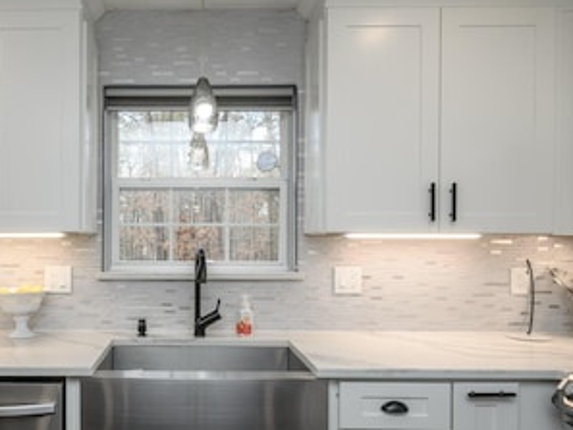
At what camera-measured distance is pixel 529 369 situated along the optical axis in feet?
6.52

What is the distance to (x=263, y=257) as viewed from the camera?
270 centimetres

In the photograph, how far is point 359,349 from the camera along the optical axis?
220 cm

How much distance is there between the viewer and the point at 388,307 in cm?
267

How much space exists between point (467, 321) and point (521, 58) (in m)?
1.13

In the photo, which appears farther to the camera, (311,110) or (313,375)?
(311,110)

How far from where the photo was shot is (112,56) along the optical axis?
2.54 m

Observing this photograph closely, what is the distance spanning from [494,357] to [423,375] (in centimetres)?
38

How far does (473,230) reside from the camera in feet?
7.88

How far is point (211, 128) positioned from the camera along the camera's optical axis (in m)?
2.15

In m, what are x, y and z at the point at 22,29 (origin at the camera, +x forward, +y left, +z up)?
(2.13, 1.07, 0.75)

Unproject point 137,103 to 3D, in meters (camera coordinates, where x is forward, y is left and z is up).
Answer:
(2.58, 0.71, 0.53)

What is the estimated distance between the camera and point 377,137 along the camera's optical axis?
235 centimetres

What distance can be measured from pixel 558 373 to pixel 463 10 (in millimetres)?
1407

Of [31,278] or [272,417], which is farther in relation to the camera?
[31,278]

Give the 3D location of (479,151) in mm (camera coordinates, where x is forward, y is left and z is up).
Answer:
(2412, -736, 243)

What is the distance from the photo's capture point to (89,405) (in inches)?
68.4

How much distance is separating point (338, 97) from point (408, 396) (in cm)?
117

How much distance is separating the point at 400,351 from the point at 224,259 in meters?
0.91

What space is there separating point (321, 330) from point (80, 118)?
4.70 feet

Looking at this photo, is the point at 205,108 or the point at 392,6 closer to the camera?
the point at 205,108
